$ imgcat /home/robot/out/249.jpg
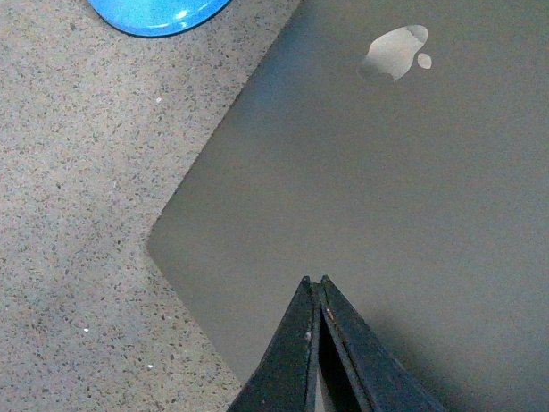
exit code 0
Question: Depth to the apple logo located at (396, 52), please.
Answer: About 21.5 cm.

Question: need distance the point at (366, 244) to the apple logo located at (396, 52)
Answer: About 11.8 cm.

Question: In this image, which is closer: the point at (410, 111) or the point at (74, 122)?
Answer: The point at (410, 111).

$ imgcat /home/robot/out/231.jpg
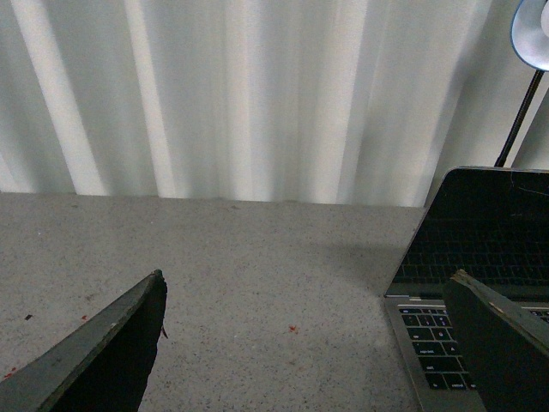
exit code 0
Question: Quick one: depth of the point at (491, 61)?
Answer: About 52.9 cm.

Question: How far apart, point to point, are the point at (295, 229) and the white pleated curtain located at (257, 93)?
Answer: About 22.4 cm.

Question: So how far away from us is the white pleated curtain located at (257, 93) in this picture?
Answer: About 53.5 cm.

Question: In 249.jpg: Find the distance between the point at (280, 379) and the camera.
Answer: About 6.2 cm.

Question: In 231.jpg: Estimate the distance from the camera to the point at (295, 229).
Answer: About 56.5 cm.

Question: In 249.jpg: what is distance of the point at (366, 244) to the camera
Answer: About 19.4 cm.

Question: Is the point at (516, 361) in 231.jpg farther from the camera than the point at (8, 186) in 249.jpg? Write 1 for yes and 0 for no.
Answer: 0

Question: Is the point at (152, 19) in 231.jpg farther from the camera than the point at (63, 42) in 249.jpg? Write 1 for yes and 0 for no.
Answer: 1

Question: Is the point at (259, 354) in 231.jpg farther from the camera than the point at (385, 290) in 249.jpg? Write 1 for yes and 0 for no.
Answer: 1

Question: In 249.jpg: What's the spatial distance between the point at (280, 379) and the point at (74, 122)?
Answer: About 26.9 cm.

